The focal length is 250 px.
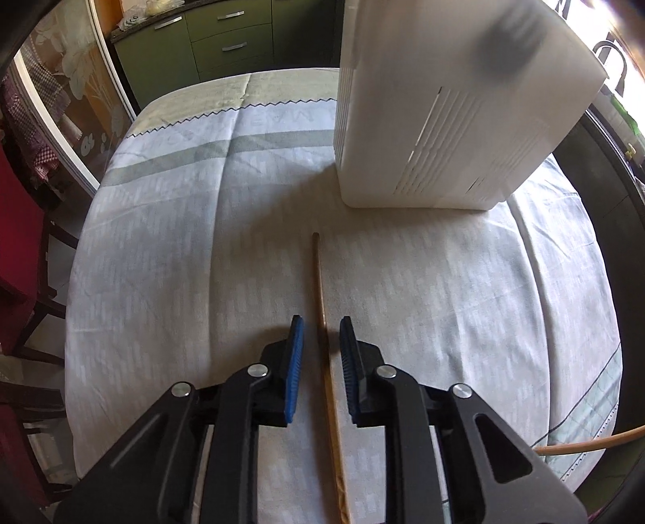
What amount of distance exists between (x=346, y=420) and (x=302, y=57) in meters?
1.783

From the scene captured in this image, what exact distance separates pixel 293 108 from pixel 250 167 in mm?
86

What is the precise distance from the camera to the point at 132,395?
10.4cm

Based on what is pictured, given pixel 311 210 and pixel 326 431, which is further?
pixel 311 210

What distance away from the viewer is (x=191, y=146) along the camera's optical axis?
17.8cm

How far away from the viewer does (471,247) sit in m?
0.152

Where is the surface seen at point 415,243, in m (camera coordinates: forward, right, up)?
(0.150, 0.061, 0.013)

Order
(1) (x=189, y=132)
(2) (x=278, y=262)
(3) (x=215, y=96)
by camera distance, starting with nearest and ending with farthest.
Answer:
(2) (x=278, y=262), (1) (x=189, y=132), (3) (x=215, y=96)

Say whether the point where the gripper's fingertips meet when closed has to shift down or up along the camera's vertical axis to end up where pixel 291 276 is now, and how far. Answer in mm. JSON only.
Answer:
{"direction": "up", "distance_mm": 28}

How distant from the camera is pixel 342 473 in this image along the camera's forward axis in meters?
0.098

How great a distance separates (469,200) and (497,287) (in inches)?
2.56

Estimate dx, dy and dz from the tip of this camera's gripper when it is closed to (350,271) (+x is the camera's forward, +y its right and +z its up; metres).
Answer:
(0.011, 0.017, 0.031)

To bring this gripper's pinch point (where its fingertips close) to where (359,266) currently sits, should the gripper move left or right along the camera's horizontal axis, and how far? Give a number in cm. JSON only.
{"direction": "right", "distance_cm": 2.3}

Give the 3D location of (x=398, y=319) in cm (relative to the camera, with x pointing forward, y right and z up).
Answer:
(13.2, 4.3, -3.1)

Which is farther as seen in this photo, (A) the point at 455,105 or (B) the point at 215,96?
(B) the point at 215,96

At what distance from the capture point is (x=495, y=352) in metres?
0.125

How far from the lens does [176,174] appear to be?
0.544 feet

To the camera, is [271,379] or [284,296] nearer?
[271,379]

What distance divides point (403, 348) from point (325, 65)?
1.850m

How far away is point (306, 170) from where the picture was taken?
169 millimetres

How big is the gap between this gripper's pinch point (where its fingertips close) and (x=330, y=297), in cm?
1.8

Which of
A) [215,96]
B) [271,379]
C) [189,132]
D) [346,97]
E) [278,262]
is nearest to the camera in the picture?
[271,379]

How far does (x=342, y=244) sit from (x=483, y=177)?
3.96 inches

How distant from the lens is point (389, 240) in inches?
5.91

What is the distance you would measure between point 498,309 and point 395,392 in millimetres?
122

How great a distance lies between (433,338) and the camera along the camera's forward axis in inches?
5.05

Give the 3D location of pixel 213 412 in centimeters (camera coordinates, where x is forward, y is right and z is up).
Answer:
(6.1, -3.3, -4.5)
